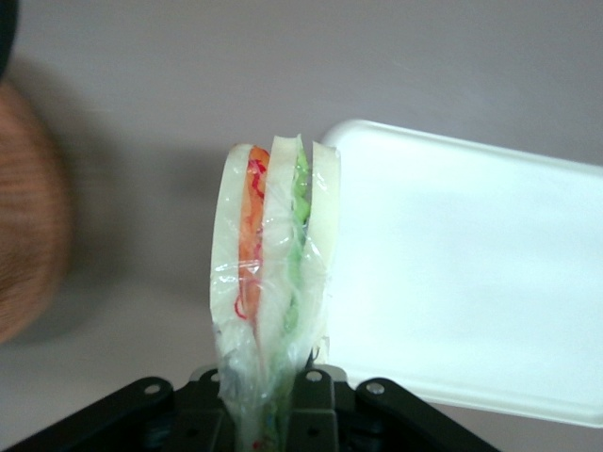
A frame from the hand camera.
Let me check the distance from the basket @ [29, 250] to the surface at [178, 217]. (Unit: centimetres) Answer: Approx. 12.1cm
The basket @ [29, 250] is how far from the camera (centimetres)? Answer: Approx. 29.9cm
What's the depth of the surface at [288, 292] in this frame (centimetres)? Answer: Approx. 12.8cm
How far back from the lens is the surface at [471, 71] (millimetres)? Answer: Approx. 315mm
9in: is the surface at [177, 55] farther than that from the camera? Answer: Yes
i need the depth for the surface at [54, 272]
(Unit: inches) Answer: Approx. 12.5in
